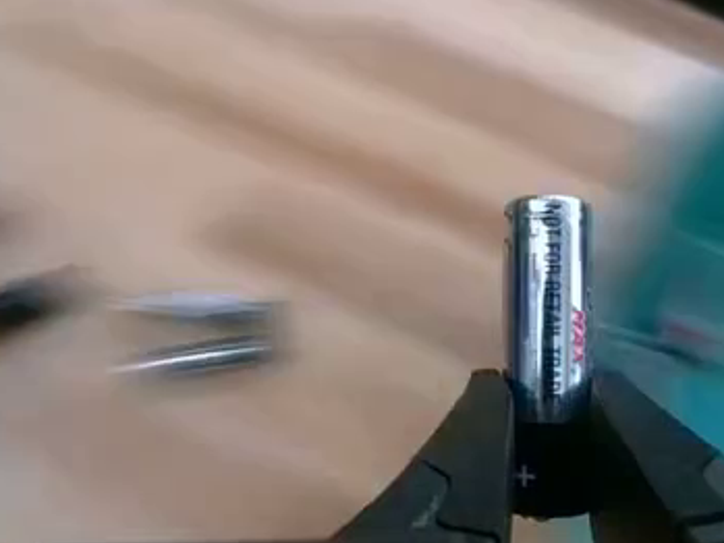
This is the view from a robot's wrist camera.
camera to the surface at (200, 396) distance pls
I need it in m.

roughly 0.244m

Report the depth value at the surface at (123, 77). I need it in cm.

roughly 28.1cm

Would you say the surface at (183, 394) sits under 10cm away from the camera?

no

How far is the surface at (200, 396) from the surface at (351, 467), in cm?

roughly 5.8cm

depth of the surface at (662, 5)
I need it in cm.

roughly 27.9cm

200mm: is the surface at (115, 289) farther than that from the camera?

yes

